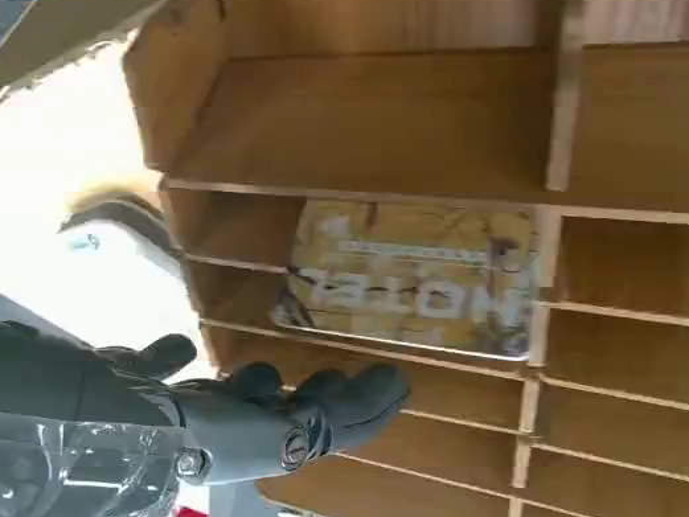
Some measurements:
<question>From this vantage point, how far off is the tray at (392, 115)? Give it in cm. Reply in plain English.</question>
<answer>Roughly 15.2 centimetres from the viewpoint.</answer>
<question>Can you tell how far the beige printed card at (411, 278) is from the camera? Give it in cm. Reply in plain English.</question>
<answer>It's about 12.4 centimetres away.</answer>
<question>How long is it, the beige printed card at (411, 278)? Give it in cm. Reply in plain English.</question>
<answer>Around 5.3 centimetres long.</answer>
